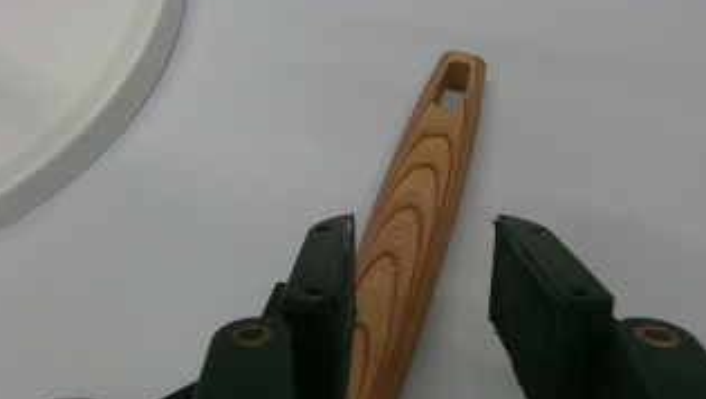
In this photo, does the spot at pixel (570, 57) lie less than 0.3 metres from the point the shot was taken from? yep
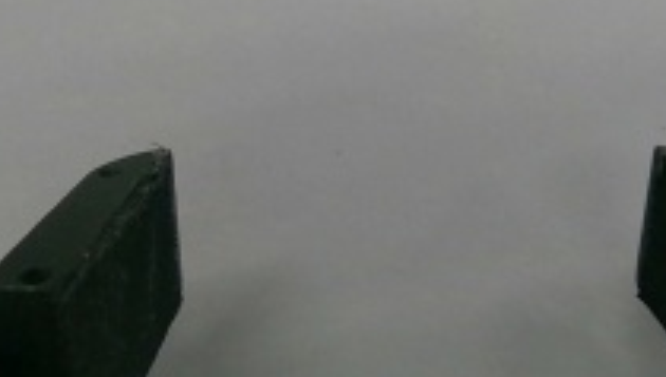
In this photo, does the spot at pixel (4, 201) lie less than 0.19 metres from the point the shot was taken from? yep
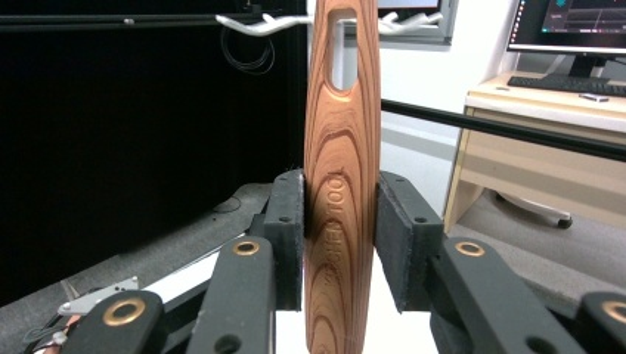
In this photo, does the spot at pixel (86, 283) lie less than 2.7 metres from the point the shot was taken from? yep
